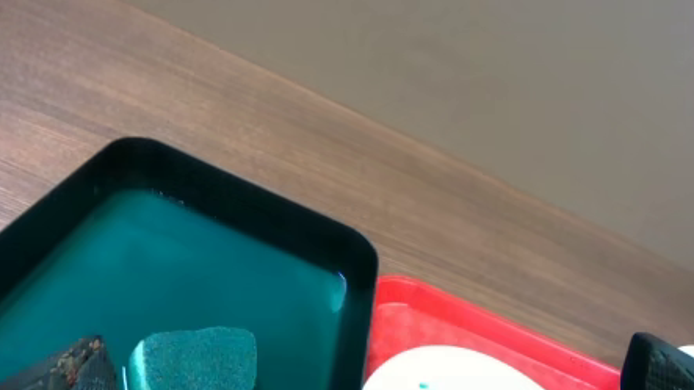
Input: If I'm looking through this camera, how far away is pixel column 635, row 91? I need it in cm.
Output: 55.7cm.
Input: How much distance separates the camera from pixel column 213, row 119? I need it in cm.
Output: 46.4cm.
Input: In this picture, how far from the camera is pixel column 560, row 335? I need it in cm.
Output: 43.2cm.
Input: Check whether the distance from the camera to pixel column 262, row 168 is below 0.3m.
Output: No.
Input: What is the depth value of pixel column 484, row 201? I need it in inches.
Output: 22.5in.
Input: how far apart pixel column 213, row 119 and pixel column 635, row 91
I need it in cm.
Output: 46.0cm.
